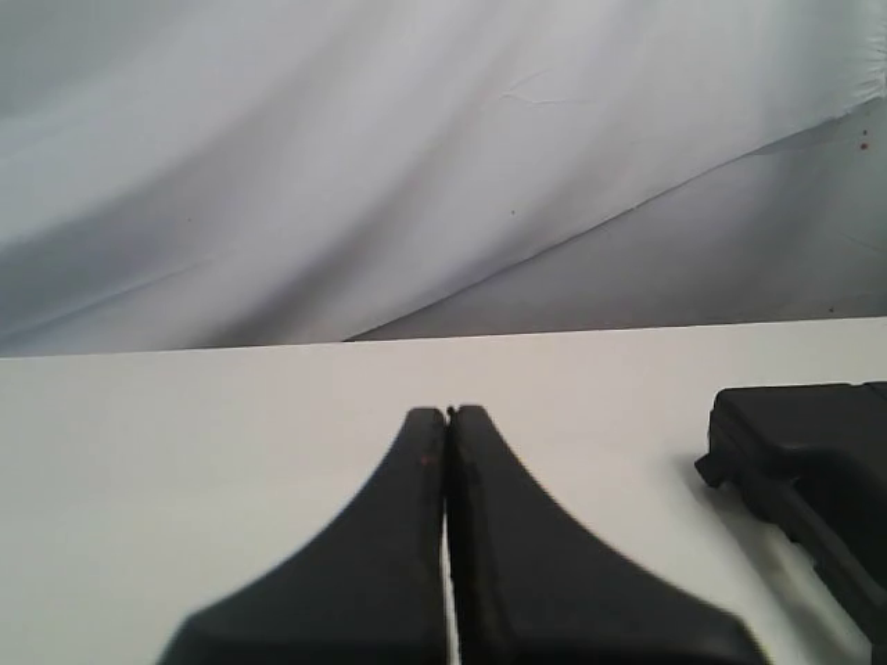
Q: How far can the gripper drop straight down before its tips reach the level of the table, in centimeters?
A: Approx. 22.4cm
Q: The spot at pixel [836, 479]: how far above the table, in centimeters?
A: Approx. 4.4cm
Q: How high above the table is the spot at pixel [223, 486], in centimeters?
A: Approx. 0.0cm
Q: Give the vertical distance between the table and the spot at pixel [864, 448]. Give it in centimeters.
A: Approx. 5.7cm
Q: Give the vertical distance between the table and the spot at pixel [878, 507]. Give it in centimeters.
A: Approx. 4.9cm
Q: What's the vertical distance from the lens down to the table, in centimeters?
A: Approx. 29.7cm
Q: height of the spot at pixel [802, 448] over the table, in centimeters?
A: Approx. 5.4cm
